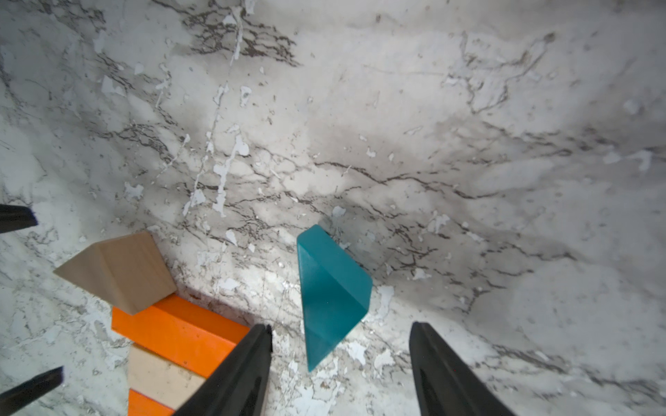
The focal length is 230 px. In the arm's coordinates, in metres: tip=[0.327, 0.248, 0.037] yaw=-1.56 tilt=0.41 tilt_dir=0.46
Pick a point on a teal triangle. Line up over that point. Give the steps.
Teal triangle: at (331, 291)
Where the gripper would land: (336, 339)
Gap right in the picture ≈ -0.002 m
Gap up in the picture ≈ 0.020 m
Picture right, in the arm's axes = (cos(yaw), sin(yaw)) = (cos(-1.56), sin(-1.56)) = (0.011, -1.000)
Picture up, in the arm's axes = (-sin(yaw), cos(yaw)) = (1.000, 0.011)
Move = gap right × picture right + gap up × picture up = -0.002 × (0.011, -1.000) + 0.020 × (1.000, 0.011) = (0.020, 0.002) m
New position = tip + move = (0.327, 0.248) + (0.020, 0.002) = (0.347, 0.250) m
Distance to move = √(0.020² + 0.002²) = 0.02010 m
Already lined up (within 0.02 m)? 0.02010 ≥ 0.02, so no
